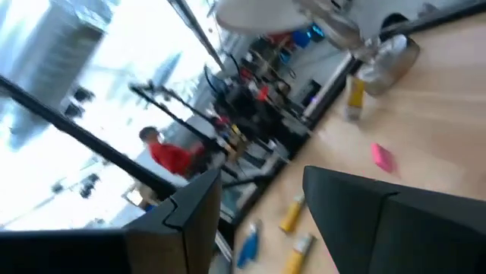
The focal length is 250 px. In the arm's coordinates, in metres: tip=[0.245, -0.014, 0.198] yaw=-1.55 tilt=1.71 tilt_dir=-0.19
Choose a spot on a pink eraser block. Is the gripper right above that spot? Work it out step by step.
Pink eraser block: pixel (382, 155)
Going straight down, the gripper lands: below the picture
Gap right in the picture ≈ 0.080 m
Gap up in the picture ≈ 0.259 m
Picture right, in the arm's axes = (cos(yaw), sin(yaw)) = (cos(-1.55), sin(-1.55)) = (0.021, -1.000)
Picture up, in the arm's axes = (-sin(yaw), cos(yaw)) = (1.000, 0.021)
Move = gap right · picture right + gap up · picture up = 0.080 · (0.021, -1.000) + 0.259 · (1.000, 0.021) = (0.261, -0.075) m
Goal = tip + move = (0.245, -0.014) + (0.261, -0.075) = (0.506, -0.089) m
Length of the move = √(0.261² + (-0.075)²) = 0.272 m
Lined up (within 0.02 m)? 0.272 ≥ 0.02, so no
